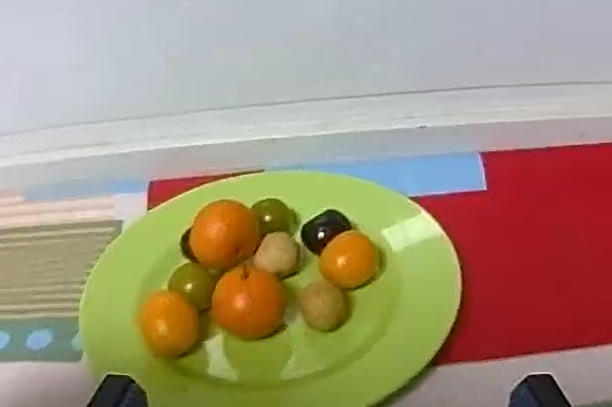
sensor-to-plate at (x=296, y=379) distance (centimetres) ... 32
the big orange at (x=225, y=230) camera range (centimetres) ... 36
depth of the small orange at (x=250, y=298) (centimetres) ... 34
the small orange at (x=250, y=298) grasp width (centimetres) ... 4
